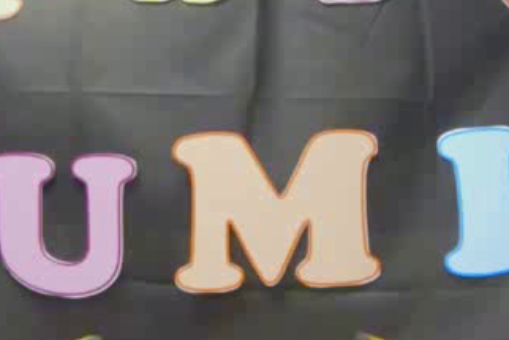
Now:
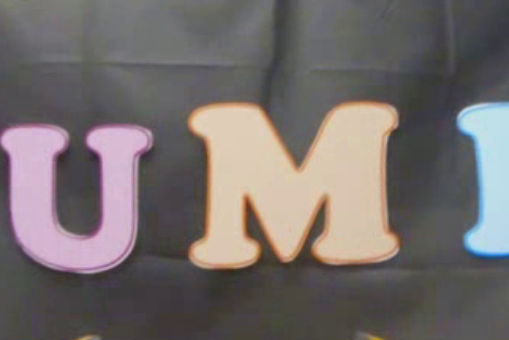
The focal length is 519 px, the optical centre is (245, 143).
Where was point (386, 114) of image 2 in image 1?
[366, 141]
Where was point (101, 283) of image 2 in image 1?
[89, 308]
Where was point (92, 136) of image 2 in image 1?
[78, 165]
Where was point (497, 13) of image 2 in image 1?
[475, 37]
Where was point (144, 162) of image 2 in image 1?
[129, 190]
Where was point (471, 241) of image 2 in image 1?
[452, 262]
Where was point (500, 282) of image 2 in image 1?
[482, 301]
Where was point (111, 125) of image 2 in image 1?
[96, 154]
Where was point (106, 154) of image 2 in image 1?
[92, 182]
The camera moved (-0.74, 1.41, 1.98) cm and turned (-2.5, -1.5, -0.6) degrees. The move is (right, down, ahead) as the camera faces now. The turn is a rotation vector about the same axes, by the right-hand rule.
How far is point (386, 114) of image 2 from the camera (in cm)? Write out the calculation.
In image 1: (366, 141)
Lens distortion: too large to triangulate
Depth: about 91.7 cm
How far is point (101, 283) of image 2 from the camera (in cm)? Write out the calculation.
In image 1: (89, 308)
Lens distortion: too large to triangulate
Depth: about 89.5 cm
